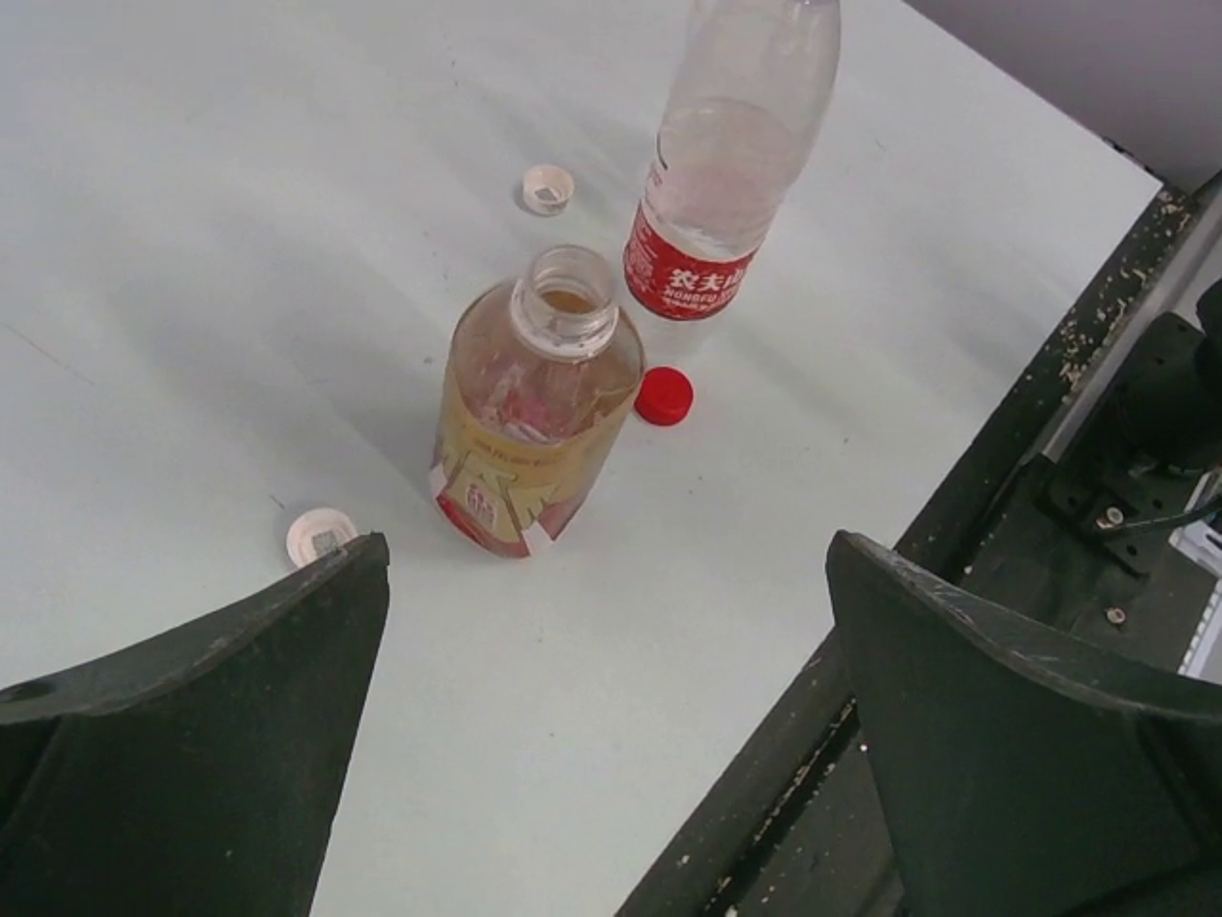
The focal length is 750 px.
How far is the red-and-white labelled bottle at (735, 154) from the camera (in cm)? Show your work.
Physical span ≈ 6.2 cm
Edge pixels: (657, 130), (798, 174)
Span in the image = sqrt((798 - 657)^2 + (174 - 130)^2) = 148 px
Depth = focal length * physical span / span in the image = 750 * 6.2 / 148 = 31.4 cm
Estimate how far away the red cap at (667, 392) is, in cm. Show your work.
Physical span ≈ 3.4 cm
Edge pixels: (656, 424), (676, 368)
Span in the image = sqrt((676 - 656)^2 + (424 - 368)^2) = 59 px
Depth = focal length * physical span / span in the image = 750 * 3.4 / 59 = 43.2 cm
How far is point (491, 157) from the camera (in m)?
0.468
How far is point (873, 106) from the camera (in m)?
0.554
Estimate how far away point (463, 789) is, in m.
0.315
